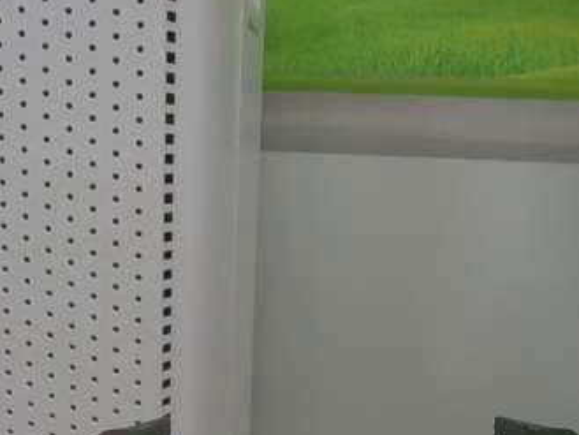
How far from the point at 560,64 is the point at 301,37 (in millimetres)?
364

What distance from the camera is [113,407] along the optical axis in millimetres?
534

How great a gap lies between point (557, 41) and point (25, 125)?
2.429 feet

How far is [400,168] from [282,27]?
26.5 centimetres

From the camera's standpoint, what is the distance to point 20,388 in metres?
0.542

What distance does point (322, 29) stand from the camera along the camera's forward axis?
1.011 m

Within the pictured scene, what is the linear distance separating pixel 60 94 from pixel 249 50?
226mm

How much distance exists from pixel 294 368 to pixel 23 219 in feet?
2.077

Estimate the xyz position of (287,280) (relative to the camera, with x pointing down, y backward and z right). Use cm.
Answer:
(9.9, -106.0, -0.3)

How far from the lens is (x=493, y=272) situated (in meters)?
1.013

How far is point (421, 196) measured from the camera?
1.016 metres

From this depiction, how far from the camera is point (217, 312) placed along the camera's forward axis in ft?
1.896

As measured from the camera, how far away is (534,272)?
100.5 cm

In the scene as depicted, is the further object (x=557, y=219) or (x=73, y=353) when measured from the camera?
(x=557, y=219)

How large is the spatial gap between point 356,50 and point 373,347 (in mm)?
442

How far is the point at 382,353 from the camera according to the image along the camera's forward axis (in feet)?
3.449

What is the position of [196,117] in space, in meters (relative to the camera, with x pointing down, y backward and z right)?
(-0.073, -0.522, -0.069)

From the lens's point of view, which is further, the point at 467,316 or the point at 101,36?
the point at 467,316

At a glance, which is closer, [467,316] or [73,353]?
[73,353]

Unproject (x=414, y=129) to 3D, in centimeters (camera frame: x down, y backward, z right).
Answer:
(-12.5, -100.7, 18.0)

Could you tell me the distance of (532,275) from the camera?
100.6 cm
